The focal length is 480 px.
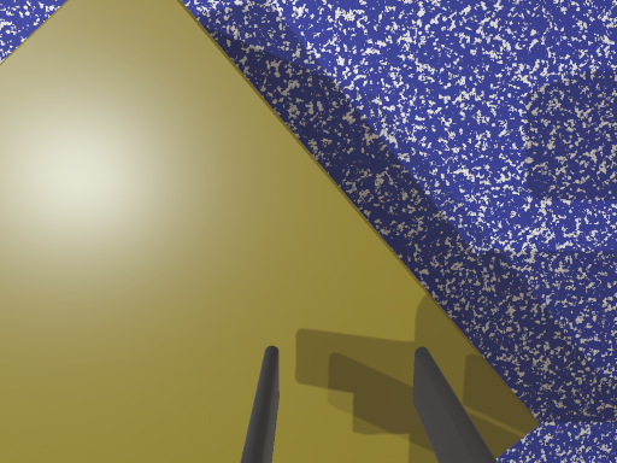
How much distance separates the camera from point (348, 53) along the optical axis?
0.611ft

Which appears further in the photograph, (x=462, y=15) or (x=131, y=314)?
(x=462, y=15)

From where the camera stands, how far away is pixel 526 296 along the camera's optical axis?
0.20 meters

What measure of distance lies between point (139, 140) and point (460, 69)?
12.7cm

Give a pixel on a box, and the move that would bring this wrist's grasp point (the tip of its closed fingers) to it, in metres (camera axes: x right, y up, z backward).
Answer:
[197,265], offset (-0.039, 0.026, -0.010)

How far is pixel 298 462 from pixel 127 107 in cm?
10.8

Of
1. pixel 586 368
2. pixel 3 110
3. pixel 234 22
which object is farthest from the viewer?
pixel 586 368

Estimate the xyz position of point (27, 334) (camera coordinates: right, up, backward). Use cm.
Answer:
(-7.6, -2.8, -13.1)

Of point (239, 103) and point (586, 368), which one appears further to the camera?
point (586, 368)

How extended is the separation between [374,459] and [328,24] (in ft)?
0.50

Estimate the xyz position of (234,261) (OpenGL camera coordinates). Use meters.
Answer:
(-0.020, -0.008, -0.130)

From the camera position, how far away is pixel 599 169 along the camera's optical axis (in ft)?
0.64

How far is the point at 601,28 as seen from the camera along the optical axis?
0.616 feet

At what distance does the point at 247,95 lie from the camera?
124 mm

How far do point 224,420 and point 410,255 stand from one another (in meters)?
0.10

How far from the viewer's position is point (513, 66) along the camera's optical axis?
0.619 ft

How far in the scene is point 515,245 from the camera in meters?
0.20

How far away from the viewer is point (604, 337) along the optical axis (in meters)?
0.20
